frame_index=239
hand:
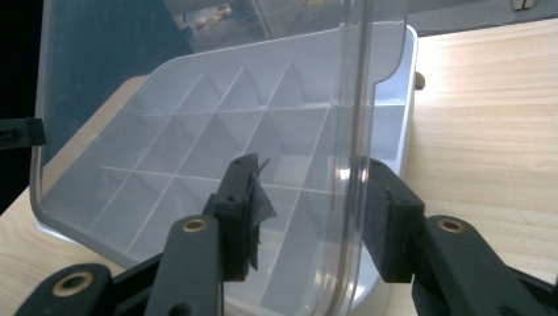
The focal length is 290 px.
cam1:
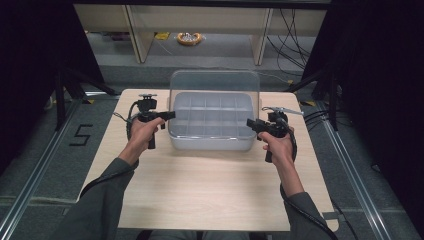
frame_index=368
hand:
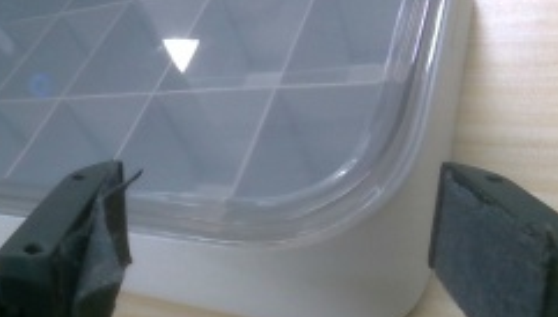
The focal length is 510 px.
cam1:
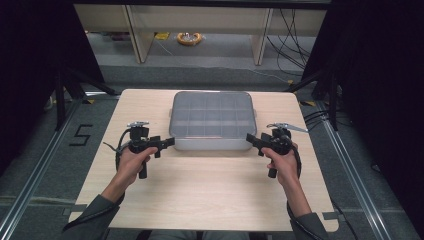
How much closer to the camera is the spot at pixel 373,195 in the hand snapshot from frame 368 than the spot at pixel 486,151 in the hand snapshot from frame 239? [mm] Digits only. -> 92
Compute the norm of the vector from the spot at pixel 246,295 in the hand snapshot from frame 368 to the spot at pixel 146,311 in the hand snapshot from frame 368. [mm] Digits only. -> 70
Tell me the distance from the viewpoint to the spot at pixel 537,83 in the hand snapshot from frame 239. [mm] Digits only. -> 243
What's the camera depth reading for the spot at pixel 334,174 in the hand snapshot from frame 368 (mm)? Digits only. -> 137
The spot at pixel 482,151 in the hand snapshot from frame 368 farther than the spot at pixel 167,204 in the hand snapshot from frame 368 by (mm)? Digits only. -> 77
